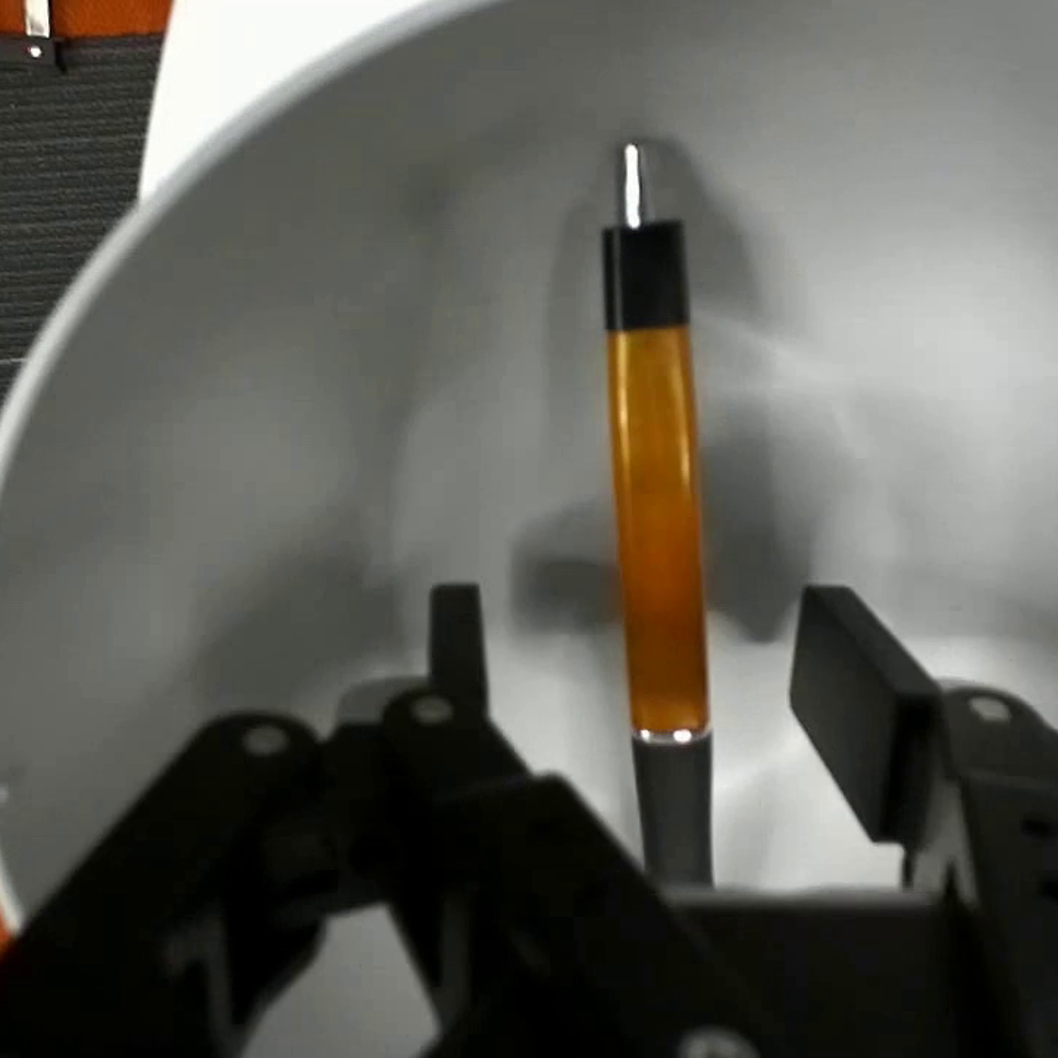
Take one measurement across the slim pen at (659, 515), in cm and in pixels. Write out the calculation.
Actual span ≈ 1.2 cm
Opposite edges: (616, 518), (699, 513)
Apparent span = √((699 − 616)² + (518 − 513)²) = 83 px
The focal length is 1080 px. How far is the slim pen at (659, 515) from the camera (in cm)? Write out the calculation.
Depth = focal length × actual span ÷ apparent span = 1080 × 1.2 ÷ 83 = 15.6 cm
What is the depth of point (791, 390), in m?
0.17
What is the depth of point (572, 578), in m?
0.18
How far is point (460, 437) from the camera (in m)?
0.17
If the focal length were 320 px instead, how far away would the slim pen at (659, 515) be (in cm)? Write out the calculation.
Depth = focal length × actual span ÷ apparent span = 320 × 1.2 ÷ 83 = 4.6 cm
